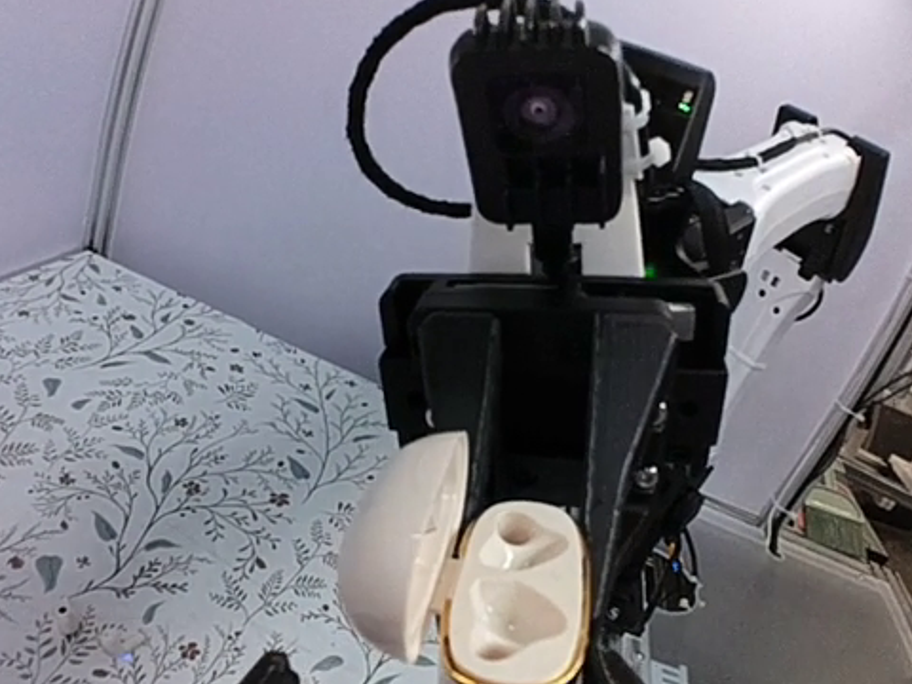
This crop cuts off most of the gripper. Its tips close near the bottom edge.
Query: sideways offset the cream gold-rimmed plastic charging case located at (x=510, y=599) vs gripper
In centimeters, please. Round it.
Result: It comes to 1 centimeter to the right.
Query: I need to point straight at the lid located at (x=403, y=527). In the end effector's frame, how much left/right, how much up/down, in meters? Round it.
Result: Shift 0.01 meters to the left and 0.02 meters up.
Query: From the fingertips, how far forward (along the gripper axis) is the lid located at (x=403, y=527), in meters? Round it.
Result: About 0.01 meters along the axis.
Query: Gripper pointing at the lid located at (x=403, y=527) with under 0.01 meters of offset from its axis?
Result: nope
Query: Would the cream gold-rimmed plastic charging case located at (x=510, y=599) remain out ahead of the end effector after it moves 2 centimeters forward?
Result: nope
